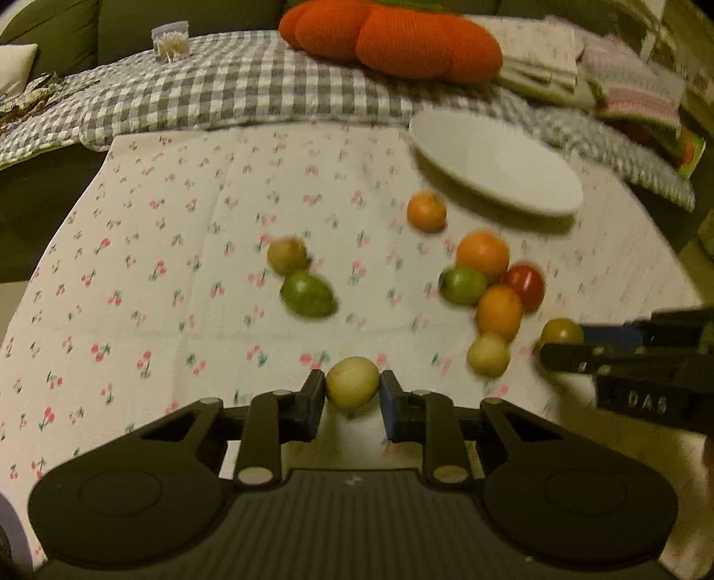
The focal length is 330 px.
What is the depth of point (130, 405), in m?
0.162
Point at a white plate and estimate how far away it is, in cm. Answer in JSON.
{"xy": [489, 154], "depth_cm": 36.8}
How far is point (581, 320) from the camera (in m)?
0.233
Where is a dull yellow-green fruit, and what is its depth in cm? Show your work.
Pixel: (353, 379)
Edge pixels: (332, 403), (372, 362)
Apparent span = sqrt((372 - 332)^2 + (403 - 362)^2) = 57 px
Actual span ≈ 2.6 cm
Distance from the camera = focal length * actual span / apparent span = 330 * 2.6 / 57 = 15.1 cm
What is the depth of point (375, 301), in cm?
22.5
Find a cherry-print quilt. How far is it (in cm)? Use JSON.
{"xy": [152, 307], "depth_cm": 20.4}
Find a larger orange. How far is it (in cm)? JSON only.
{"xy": [479, 250], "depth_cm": 23.1}
